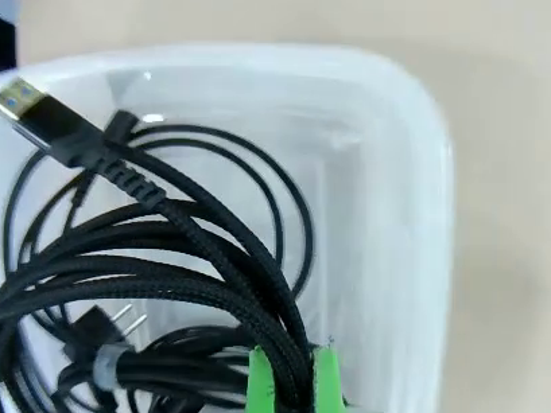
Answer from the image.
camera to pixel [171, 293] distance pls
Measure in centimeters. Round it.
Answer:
Approx. 13 cm.
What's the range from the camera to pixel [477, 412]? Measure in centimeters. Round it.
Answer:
Approx. 29 cm.
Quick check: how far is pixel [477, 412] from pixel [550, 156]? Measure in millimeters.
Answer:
Approx. 175 mm.
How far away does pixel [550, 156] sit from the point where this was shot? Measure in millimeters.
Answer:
Approx. 248 mm.
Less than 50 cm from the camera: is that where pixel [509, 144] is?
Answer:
Yes.
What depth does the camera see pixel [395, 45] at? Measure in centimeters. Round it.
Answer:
Approx. 25 cm.
